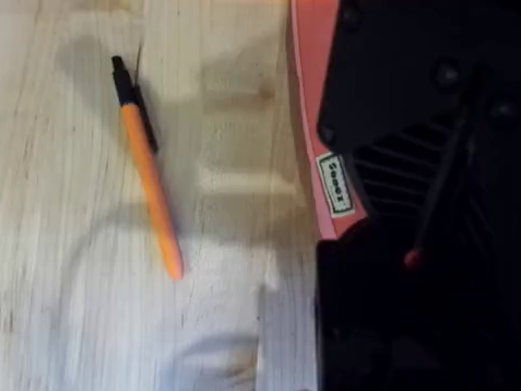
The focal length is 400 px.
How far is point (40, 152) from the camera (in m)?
0.248
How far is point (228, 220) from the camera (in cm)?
25.6
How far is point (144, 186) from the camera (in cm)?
24.7
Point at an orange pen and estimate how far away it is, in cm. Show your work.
Pixel: (128, 94)
Opposite edges: (116, 57), (179, 279)
Apparent size = sqrt((179 - 116)**2 + (279 - 57)**2) = 231 px
Real size ~ 14.6 cm
Depth = focal length * real size / apparent size = 400 * 14.6 / 231 = 25.3 cm
